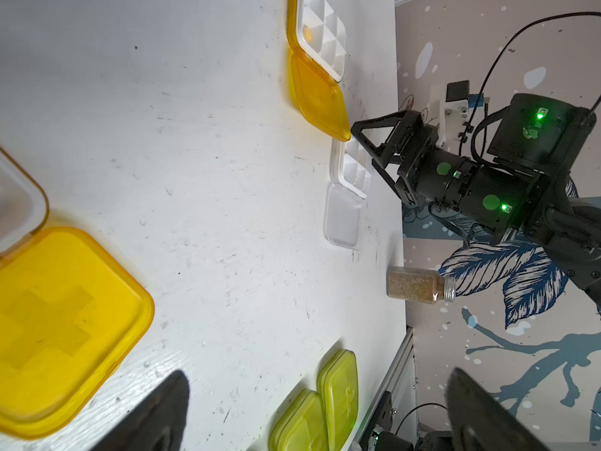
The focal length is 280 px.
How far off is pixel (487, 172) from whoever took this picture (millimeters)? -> 291 mm
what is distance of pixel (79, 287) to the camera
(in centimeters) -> 15 cm
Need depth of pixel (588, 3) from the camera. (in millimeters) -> 422 mm
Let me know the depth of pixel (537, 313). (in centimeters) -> 52 cm
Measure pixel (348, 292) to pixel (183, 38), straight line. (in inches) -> 13 in
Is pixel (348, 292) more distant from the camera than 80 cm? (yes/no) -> No
